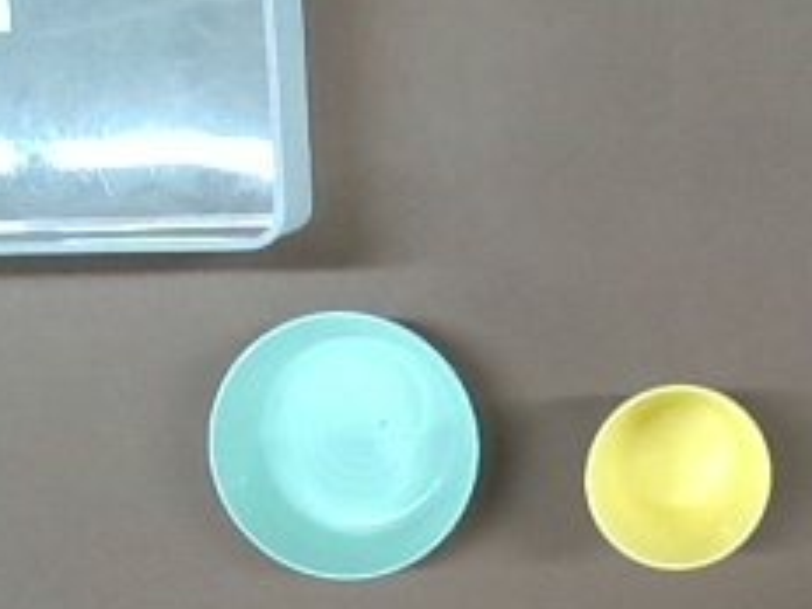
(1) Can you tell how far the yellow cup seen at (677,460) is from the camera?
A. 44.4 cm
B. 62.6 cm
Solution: B
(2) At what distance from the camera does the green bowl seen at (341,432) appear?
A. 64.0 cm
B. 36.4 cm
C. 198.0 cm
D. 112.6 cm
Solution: A
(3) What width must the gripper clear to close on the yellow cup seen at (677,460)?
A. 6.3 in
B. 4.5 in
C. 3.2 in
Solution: C
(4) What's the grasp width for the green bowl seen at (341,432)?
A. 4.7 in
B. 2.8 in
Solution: A
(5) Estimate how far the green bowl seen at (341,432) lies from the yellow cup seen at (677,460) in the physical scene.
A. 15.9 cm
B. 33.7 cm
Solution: A
